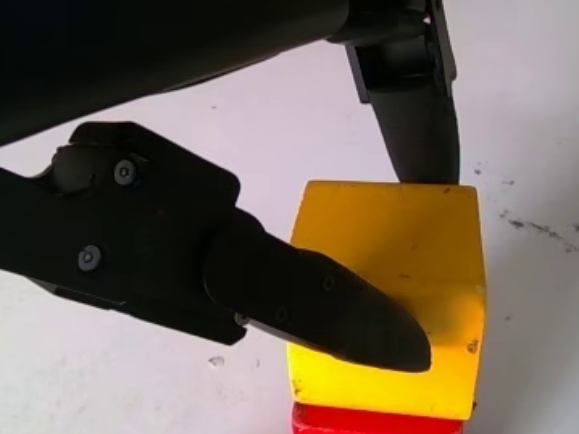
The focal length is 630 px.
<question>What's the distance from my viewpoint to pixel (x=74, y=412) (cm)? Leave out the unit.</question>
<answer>26.6</answer>
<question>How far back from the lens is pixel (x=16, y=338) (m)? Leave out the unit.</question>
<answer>0.301</answer>
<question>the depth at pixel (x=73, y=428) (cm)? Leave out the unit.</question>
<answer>26.0</answer>
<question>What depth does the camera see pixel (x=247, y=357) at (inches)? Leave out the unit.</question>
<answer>11.1</answer>
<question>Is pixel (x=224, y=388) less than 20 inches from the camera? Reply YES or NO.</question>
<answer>YES.</answer>
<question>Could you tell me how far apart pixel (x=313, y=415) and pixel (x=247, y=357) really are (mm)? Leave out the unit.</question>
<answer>103</answer>
